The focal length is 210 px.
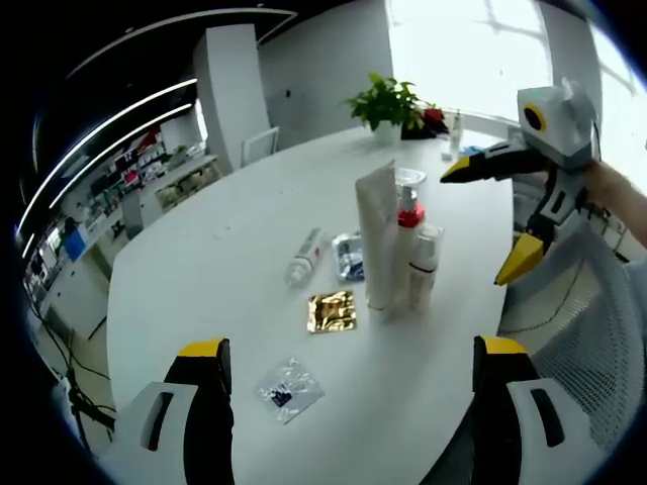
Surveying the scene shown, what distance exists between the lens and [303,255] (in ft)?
1.092

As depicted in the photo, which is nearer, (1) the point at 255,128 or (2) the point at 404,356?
(2) the point at 404,356

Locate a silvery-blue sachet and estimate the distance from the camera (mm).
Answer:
(348, 256), 355 mm

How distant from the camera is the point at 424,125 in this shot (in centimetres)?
101.1

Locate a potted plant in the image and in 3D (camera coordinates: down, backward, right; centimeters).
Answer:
(387,101), at (-67.3, -80.0, 19.6)

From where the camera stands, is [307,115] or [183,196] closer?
[307,115]

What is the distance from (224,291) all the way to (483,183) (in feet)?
2.383

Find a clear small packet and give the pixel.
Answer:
[288, 390]

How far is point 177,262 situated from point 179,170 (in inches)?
93.65

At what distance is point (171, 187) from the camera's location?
9.541 ft

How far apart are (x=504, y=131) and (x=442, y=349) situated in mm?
2178

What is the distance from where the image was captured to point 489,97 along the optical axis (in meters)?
1.311

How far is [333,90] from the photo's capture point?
2077 millimetres

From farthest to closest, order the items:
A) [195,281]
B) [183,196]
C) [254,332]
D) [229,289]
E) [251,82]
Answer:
[183,196] → [251,82] → [195,281] → [229,289] → [254,332]

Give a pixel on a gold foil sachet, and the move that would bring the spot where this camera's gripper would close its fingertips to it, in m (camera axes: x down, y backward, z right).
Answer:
(332, 311), offset (0.034, -0.153, -0.014)

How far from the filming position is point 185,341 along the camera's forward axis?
0.812ft

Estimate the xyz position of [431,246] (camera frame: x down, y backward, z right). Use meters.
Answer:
(-0.002, -0.190, 0.081)

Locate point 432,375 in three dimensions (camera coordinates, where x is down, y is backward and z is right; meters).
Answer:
(0.140, -0.192, 0.096)

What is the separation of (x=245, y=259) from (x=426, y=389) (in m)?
0.373

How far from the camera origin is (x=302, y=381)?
0.674 ft

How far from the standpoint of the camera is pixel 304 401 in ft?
0.611
